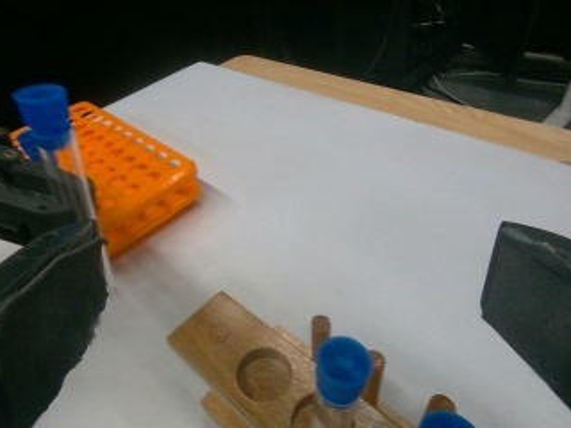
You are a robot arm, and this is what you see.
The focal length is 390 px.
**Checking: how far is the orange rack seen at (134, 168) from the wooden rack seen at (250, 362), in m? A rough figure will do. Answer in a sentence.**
The Euclidean distance from the orange rack seen at (134, 168) to the wooden rack seen at (250, 362) measures 0.25 m.

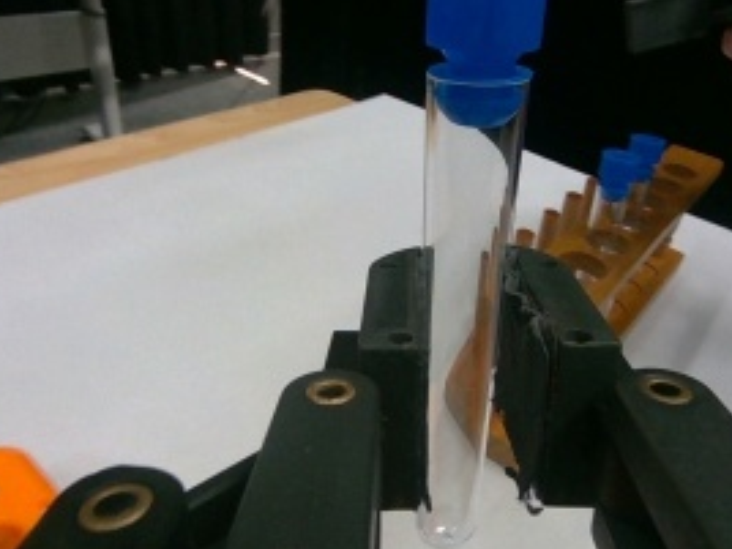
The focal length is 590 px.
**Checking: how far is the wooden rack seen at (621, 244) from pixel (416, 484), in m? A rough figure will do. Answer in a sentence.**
The Euclidean distance from the wooden rack seen at (621, 244) to pixel (416, 484) measures 0.22 m.

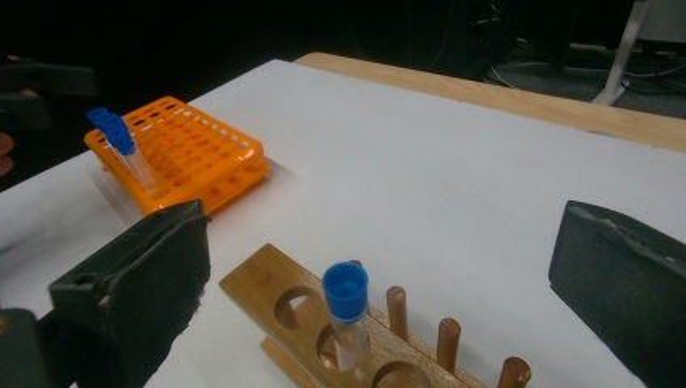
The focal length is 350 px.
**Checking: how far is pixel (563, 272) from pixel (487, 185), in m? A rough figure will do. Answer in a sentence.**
The Euclidean distance from pixel (563, 272) to pixel (487, 185) measures 0.26 m.

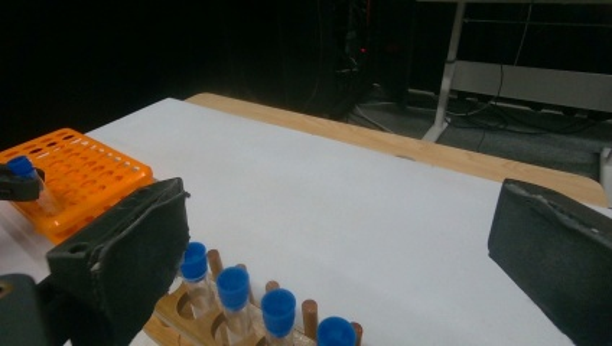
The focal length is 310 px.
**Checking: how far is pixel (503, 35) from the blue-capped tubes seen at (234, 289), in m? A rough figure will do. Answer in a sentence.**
The Euclidean distance from pixel (503, 35) to the blue-capped tubes seen at (234, 289) measures 1.97 m.

